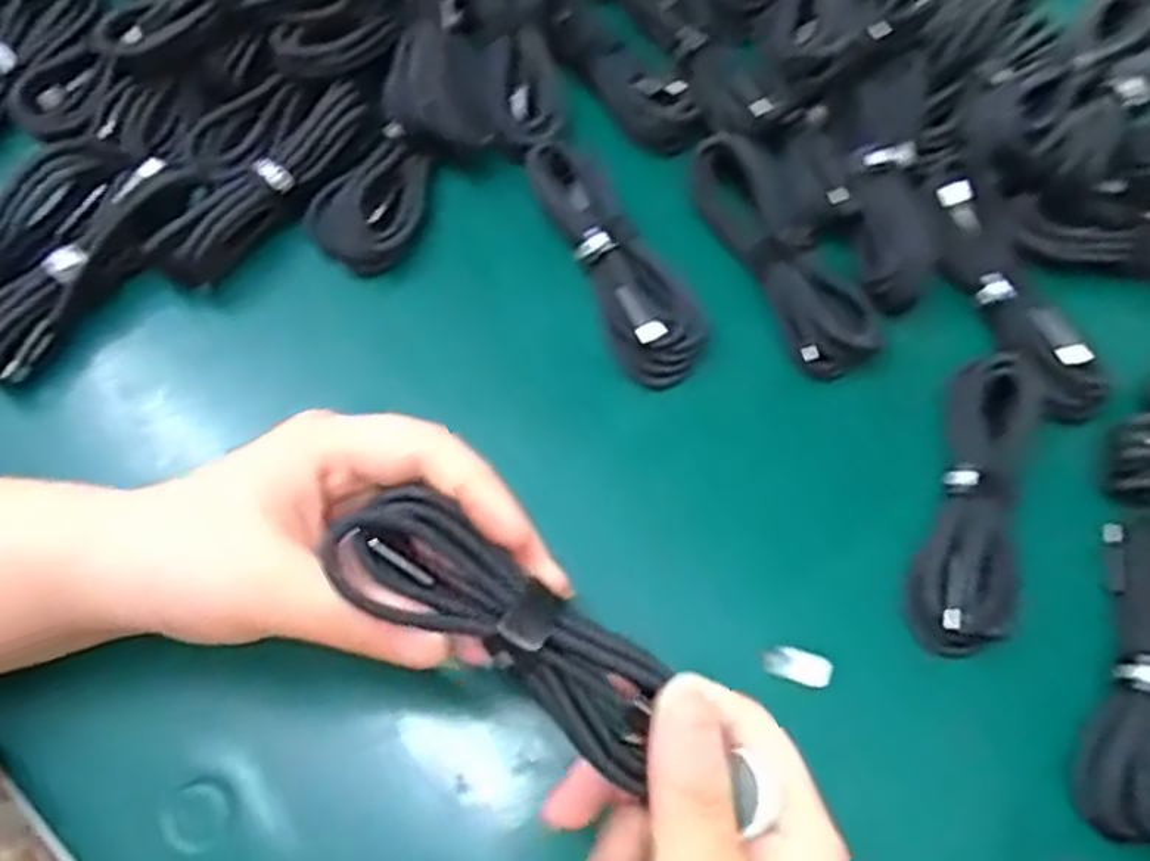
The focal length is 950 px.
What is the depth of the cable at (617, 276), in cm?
38.6
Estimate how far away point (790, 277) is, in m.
0.373
